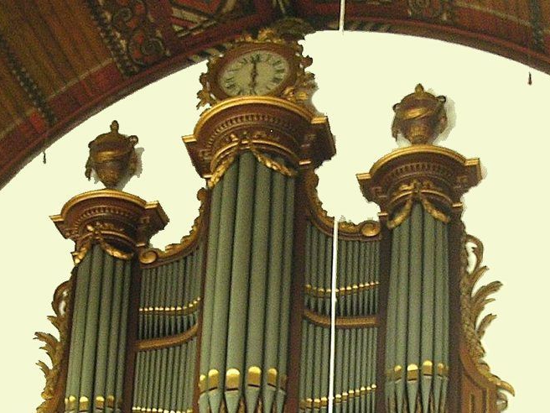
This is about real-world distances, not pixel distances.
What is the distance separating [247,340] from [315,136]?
1.46 m

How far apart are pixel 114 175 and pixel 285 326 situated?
2123 millimetres

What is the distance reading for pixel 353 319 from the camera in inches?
517

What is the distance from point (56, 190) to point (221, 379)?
2.84 m

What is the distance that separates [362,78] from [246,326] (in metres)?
2.23

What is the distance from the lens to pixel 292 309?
13.1m

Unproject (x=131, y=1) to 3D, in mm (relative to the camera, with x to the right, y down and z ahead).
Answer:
(-781, -1113, 15000)

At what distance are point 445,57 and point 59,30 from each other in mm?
2104

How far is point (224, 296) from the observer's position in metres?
13.0

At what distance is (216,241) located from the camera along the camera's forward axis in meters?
13.4

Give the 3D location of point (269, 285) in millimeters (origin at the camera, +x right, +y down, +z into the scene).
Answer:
(-26, 375, 13059)

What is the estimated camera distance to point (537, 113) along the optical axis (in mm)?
14044

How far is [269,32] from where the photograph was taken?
1451cm

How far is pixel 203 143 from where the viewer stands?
14117 mm

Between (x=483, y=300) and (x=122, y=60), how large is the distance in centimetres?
325

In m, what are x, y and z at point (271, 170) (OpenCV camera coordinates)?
(-0.02, -0.18, 13.65)

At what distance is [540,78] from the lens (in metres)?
14.3

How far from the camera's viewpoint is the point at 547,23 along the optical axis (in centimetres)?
1427
